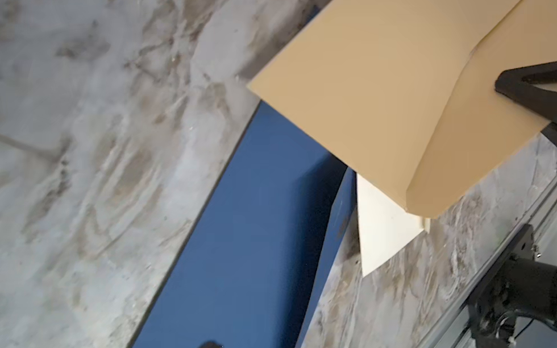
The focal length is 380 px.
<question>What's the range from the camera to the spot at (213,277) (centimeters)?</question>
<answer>23.0 centimeters</answer>
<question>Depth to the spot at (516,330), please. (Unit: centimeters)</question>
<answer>51.2 centimeters</answer>
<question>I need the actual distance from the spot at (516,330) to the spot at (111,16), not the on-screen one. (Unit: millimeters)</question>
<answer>597 millimeters</answer>
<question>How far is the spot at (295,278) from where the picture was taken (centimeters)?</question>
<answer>26.4 centimeters</answer>
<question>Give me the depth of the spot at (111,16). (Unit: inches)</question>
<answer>7.3 inches</answer>
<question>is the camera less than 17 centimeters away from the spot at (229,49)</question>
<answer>nope</answer>
